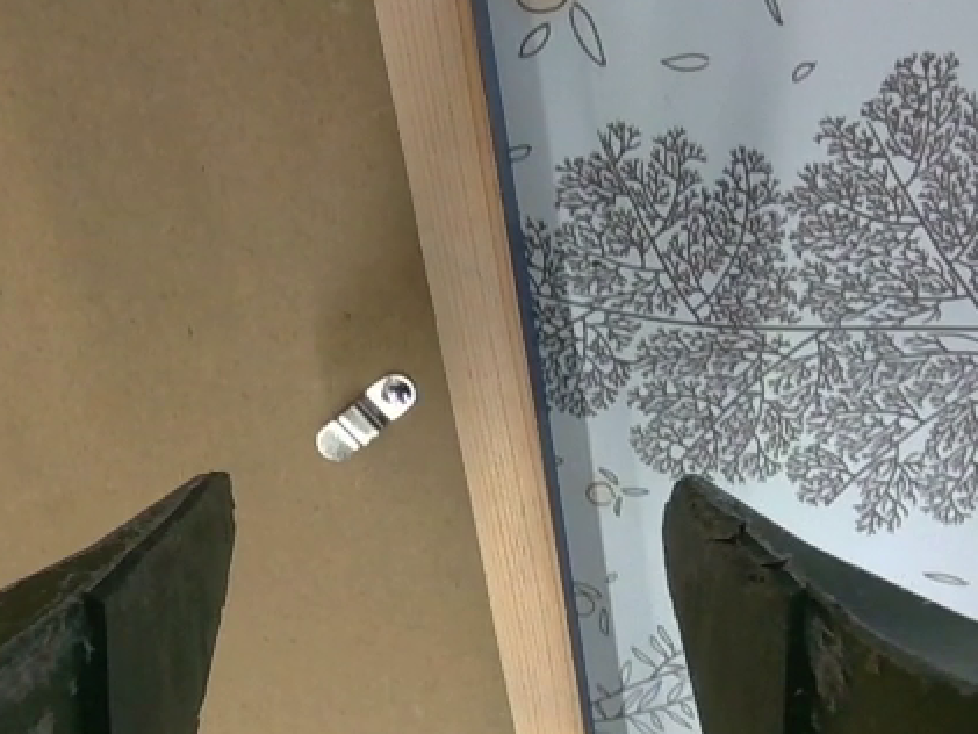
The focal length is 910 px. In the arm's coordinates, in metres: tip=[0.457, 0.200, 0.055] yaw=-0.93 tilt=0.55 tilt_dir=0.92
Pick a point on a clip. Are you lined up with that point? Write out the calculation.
Clip: pixel (365, 419)
Where the gripper would land: (464, 445)
Offset right in the image ~ -0.021 m
Offset up in the image ~ 0.000 m
Image right, in the arm's axes = (cos(yaw), sin(yaw)) = (cos(-0.93), sin(-0.93)) = (0.598, -0.802)
Image up, in the arm's axes = (-sin(yaw), cos(yaw)) = (0.802, 0.598)
Move = offset right * image right + offset up * image up = -0.021 * (0.598, -0.802) + 0.000 * (0.802, 0.598) = (-0.013, 0.017) m
Target = tip + move = (0.457, 0.200) + (-0.013, 0.017) = (0.444, 0.217) m
Distance to move = sqrt((-0.013)**2 + 0.017**2) = 0.021 m
Lined up (within 0.02 m)? 0.021 >= 0.02, so no
